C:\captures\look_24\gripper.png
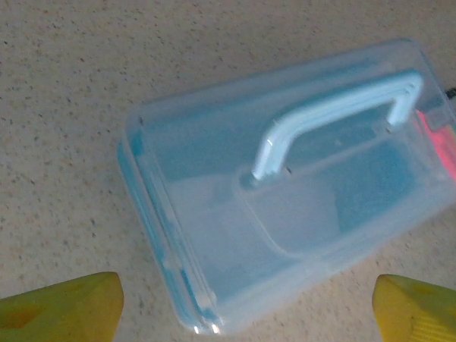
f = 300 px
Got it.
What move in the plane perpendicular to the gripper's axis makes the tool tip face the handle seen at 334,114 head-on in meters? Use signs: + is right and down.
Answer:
[+0.047, -0.032]
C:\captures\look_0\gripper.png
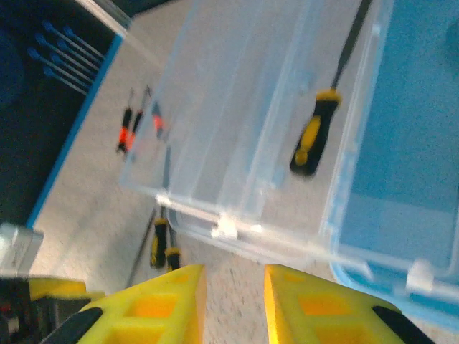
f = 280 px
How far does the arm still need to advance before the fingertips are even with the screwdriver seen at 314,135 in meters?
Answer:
0.103
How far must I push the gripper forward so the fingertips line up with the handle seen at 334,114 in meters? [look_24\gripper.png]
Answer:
0.095
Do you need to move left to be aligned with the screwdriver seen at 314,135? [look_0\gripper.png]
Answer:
no
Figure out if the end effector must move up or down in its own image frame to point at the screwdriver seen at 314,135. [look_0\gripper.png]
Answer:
up
